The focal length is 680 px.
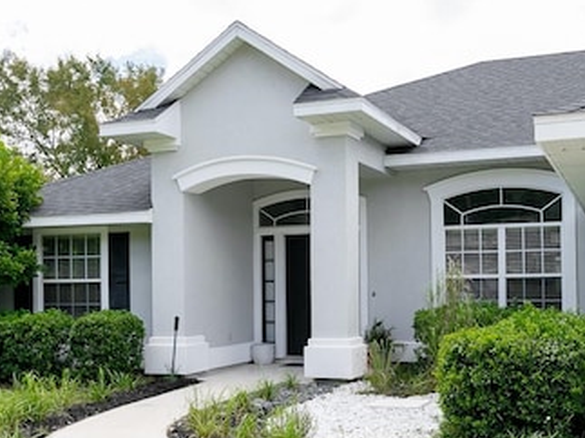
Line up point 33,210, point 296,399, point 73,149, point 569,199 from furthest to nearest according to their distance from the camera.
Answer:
point 73,149 > point 33,210 > point 569,199 > point 296,399

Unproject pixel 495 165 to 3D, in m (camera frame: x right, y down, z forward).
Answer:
(3.42, -0.91, 11.19)

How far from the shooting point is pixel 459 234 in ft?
37.6

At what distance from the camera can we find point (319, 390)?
9733mm

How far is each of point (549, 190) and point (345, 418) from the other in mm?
5499

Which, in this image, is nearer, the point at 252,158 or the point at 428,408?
the point at 428,408

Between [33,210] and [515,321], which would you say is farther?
[33,210]

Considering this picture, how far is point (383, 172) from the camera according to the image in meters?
11.7

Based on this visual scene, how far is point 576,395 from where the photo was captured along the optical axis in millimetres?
5975

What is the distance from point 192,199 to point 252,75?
2.32m

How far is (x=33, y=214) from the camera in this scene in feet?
44.2

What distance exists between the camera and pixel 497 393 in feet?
20.1

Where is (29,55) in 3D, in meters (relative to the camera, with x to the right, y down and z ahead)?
(-11.69, -7.32, 32.40)

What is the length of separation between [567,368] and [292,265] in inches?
303

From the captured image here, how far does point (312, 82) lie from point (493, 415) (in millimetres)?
6134

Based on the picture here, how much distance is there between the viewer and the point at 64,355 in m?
11.3

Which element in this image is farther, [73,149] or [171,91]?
[73,149]

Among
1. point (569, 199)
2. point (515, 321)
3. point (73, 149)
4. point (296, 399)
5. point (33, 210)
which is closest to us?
point (515, 321)

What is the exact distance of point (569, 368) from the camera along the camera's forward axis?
19.5 feet

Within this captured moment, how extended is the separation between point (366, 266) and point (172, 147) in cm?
392

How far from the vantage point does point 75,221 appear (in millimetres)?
12932

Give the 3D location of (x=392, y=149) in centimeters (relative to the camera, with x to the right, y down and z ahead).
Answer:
(176, -122, 1182)

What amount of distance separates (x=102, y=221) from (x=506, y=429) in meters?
8.69
